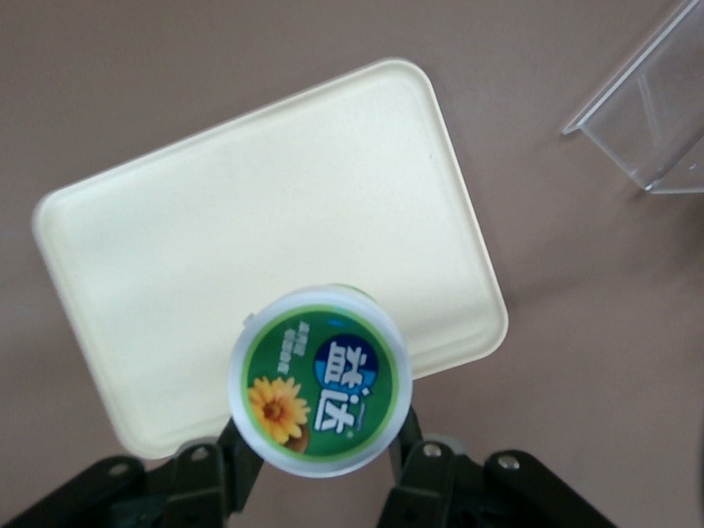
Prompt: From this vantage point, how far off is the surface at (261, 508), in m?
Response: around 0.409 m

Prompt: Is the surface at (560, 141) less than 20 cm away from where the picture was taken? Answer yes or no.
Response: no

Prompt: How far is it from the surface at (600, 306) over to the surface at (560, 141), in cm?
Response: around 14.7 cm

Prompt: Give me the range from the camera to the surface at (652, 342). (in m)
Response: around 0.367 m

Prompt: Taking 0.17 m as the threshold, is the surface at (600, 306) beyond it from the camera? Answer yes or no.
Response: yes

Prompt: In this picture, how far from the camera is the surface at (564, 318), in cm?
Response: around 37.1 cm

